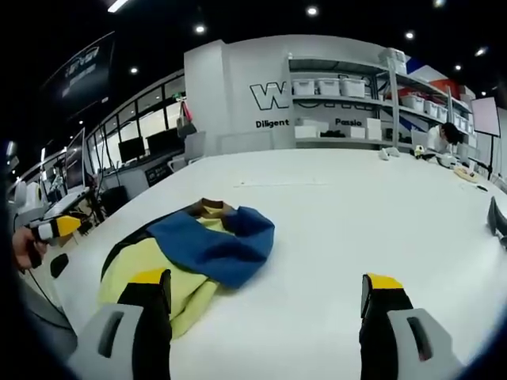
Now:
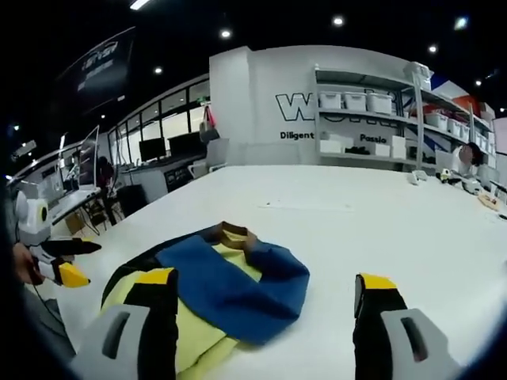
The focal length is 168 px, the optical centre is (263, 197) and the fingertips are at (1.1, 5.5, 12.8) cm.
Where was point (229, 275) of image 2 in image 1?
[209, 238]
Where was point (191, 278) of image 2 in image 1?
[178, 244]
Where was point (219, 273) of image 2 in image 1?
[201, 238]
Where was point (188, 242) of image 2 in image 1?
[174, 217]
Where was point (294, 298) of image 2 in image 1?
[262, 245]
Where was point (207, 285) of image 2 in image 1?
[191, 247]
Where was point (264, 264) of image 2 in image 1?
[237, 224]
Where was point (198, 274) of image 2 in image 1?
[183, 240]
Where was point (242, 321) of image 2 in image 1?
[221, 268]
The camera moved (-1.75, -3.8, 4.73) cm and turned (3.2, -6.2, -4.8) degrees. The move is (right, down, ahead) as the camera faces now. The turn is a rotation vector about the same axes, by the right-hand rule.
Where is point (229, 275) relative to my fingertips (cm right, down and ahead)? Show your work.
Match in image 1: (209, 238)
Lens distortion: too large to triangulate
Estimated depth ≈ 21.4 cm
Right of the camera ≈ -4.8 cm
Down from the camera ≈ 10.9 cm
Offset = (right, down, depth) - fingertips = (-4.8, 10.9, 21.4) - (1.1, 5.5, 12.8) = (-5.9, 5.4, 8.6) cm
Between the fingers? no
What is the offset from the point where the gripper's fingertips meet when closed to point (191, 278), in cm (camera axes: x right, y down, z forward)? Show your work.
Match in image 1: (178, 244)
Lens distortion: too large to triangulate
Estimated depth ≈ 21.0 cm
Right of the camera ≈ -10.5 cm
Down from the camera ≈ 11.9 cm
Offset = (right, down, depth) - fingertips = (-10.5, 11.9, 21.0) - (1.1, 5.5, 12.8) = (-11.6, 6.4, 8.2) cm
Between the fingers? no
